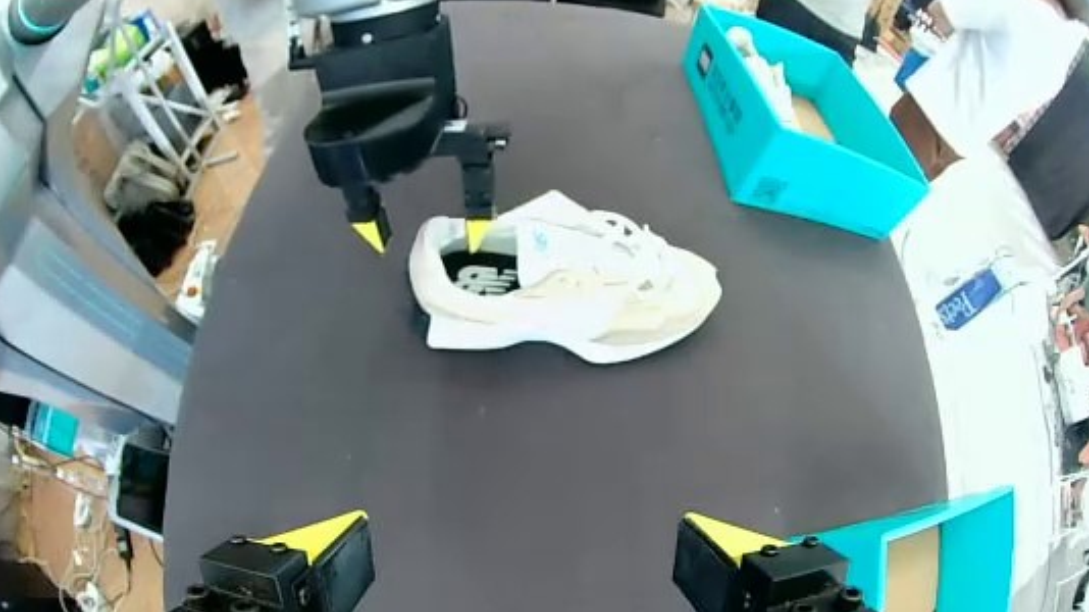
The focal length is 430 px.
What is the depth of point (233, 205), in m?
1.407
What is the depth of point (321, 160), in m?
0.176
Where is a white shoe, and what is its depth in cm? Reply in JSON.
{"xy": [582, 280], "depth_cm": 33.5}
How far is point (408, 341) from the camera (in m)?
0.402
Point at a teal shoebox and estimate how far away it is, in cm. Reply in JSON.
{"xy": [857, 184], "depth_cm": 39.8}
